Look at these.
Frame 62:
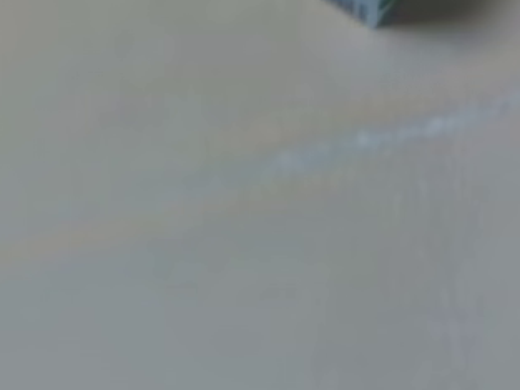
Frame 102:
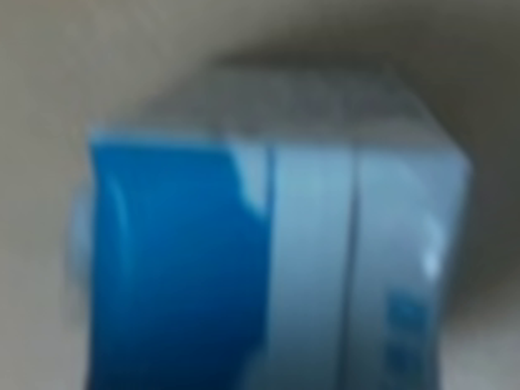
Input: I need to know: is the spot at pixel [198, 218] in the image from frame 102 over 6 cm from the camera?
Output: yes
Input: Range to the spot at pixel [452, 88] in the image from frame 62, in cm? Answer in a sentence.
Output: Looking through the camera, the spot at pixel [452, 88] in the image from frame 62 is about 42.3 cm away.
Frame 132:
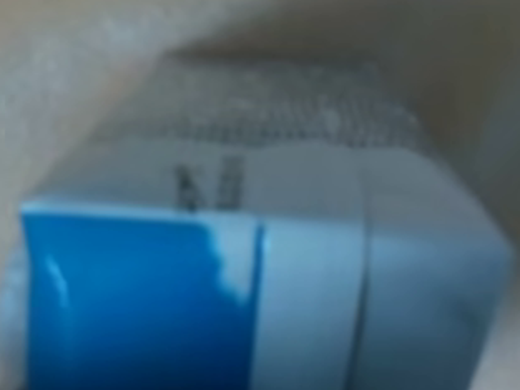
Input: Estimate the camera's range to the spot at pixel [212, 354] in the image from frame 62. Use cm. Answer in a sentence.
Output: Relative to the camera, the spot at pixel [212, 354] in the image from frame 62 sits at a depth of 40.1 cm.
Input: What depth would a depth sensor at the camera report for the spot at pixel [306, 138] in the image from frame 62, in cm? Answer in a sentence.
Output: In camera coordinates, the spot at pixel [306, 138] in the image from frame 62 has a depth of 41.9 cm.
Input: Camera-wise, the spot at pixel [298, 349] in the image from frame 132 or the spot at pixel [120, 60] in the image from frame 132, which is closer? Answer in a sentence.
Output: Of the spot at pixel [298, 349] in the image from frame 132 and the spot at pixel [120, 60] in the image from frame 132, the shallower in depth is the spot at pixel [298, 349] in the image from frame 132.
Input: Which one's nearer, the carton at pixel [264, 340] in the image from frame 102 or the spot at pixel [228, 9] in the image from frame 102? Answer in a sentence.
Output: Comparing the carton at pixel [264, 340] in the image from frame 102 with the spot at pixel [228, 9] in the image from frame 102, the nearer to the camera is the carton at pixel [264, 340] in the image from frame 102.
